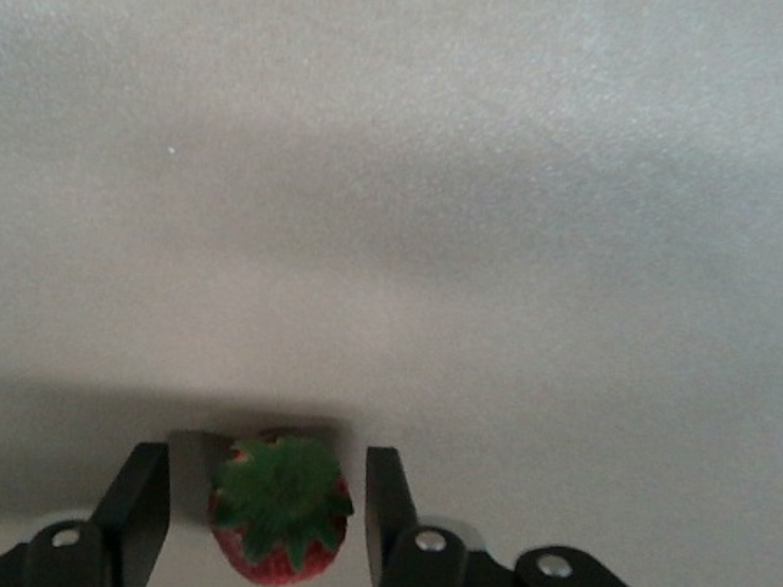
how wide the strawberry at (281, 505) is?
I'd estimate 31 millimetres.

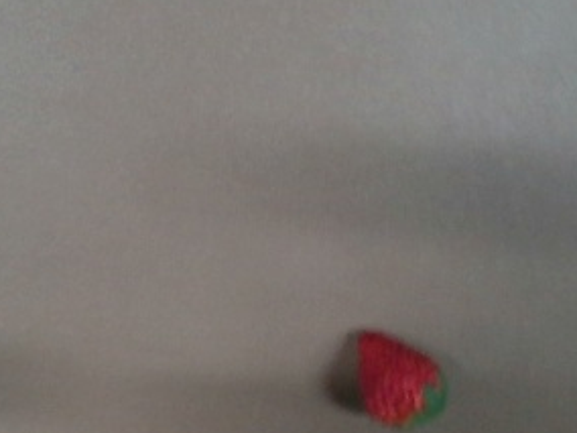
how wide the red strawberry at (399, 381) is?
I'd estimate 30 millimetres.

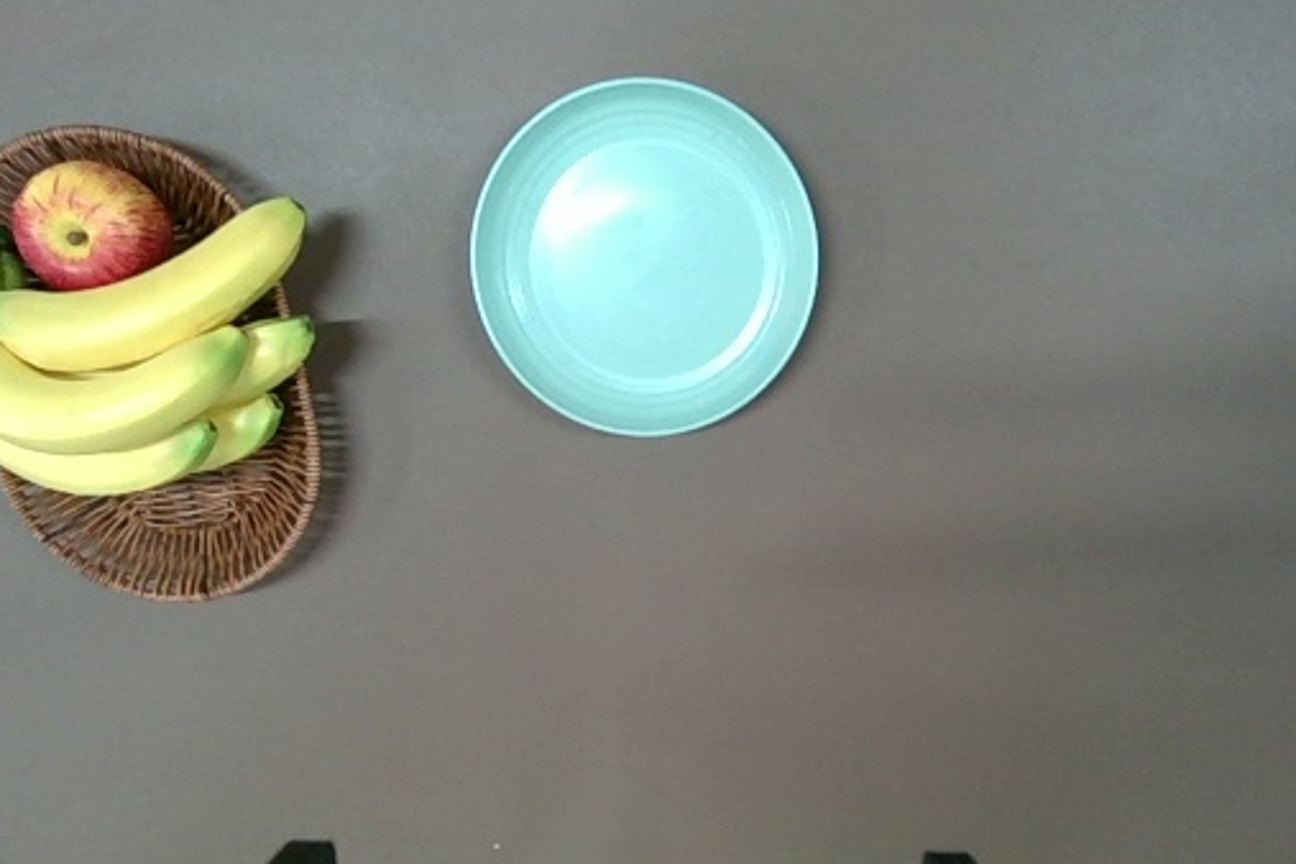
how wide the plate at (642, 241) is?
I'd estimate 198 millimetres.

